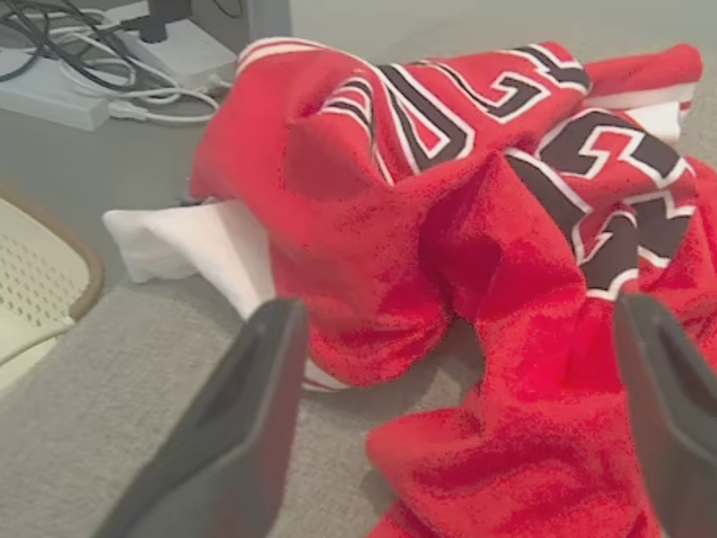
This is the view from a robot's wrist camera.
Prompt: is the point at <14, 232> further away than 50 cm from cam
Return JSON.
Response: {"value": true}

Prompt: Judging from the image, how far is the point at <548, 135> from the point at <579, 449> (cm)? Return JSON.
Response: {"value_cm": 12.0}

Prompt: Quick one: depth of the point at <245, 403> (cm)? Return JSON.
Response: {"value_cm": 8.6}

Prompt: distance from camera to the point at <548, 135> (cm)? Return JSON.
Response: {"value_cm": 24.9}

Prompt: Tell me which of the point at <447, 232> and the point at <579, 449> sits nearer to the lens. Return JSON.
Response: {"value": "point at <579, 449>"}

